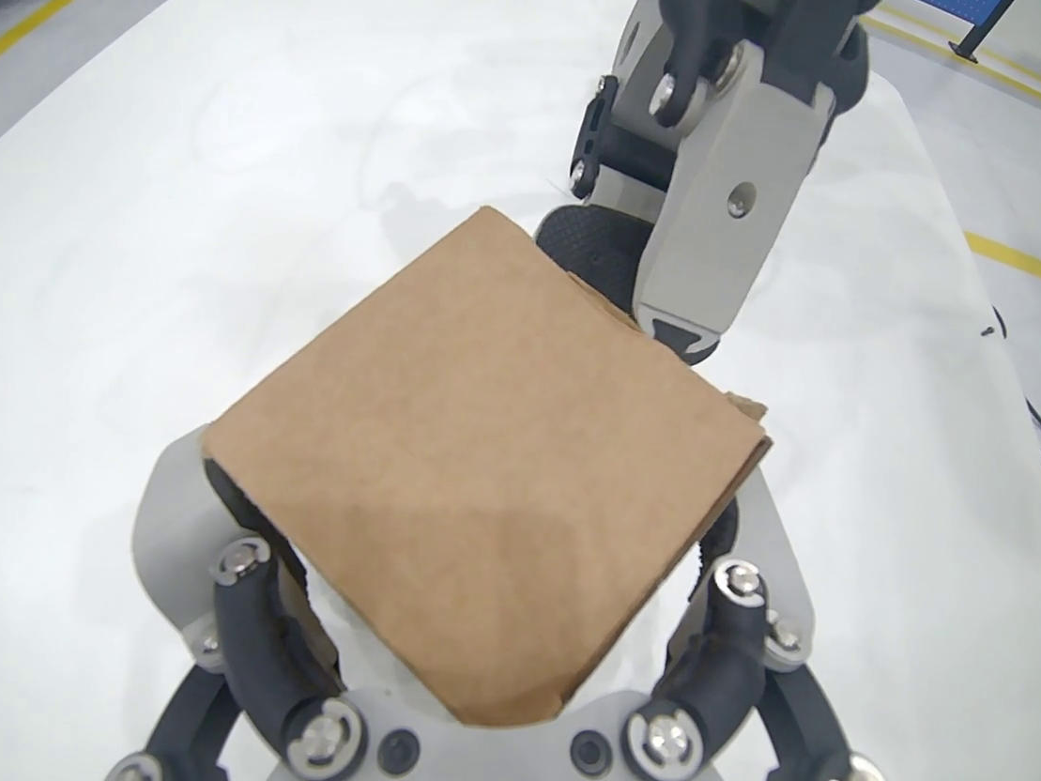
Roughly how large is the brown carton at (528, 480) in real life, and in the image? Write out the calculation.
Physical size ≈ 8.2 cm
Edge pixels: (360, 302), (643, 601)
Apparent size = √((643 - 360)² + (601 - 302)²) = 412 px
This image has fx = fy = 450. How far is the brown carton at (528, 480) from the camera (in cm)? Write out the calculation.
Depth = focal length × physical size / apparent size = 450 × 8.2 / 412 = 9.0 cm
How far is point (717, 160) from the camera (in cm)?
8.0
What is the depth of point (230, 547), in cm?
7.8
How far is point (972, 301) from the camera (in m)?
0.277
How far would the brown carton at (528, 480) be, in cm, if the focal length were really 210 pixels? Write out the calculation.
Depth = focal length × physical size / apparent size = 210 × 8.2 / 412 = 4.2 cm
